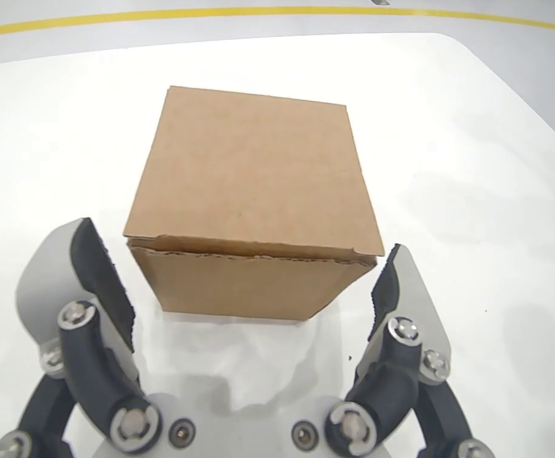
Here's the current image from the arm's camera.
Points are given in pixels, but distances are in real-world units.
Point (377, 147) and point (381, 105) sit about 0.059 m from each other.
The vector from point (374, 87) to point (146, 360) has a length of 0.309 m.
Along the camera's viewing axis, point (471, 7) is 2.420 m out.
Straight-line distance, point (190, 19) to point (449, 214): 1.839 m.
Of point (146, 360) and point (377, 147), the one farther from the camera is point (377, 147).
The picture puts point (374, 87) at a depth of 0.298 m.
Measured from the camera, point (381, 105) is 0.284 m away.
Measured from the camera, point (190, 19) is 1.529 m away.
